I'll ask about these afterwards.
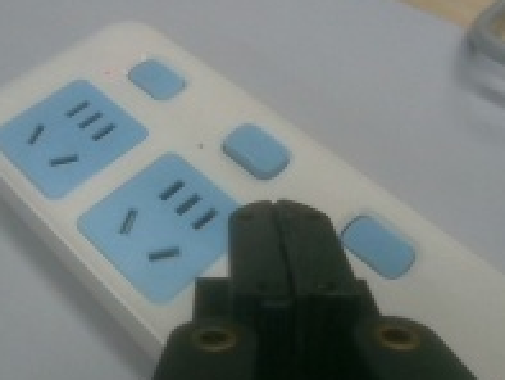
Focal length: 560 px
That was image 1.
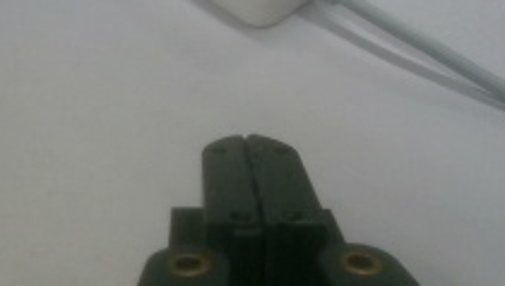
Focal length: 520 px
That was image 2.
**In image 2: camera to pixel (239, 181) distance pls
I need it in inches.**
3.8

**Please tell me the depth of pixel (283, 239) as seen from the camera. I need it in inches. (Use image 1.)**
3.8

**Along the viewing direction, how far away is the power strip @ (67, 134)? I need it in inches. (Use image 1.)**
6.2

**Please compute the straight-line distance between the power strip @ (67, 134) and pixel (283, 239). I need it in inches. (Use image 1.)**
3.5

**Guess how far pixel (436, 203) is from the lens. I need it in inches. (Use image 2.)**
8.2

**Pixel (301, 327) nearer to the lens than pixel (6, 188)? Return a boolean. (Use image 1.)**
True

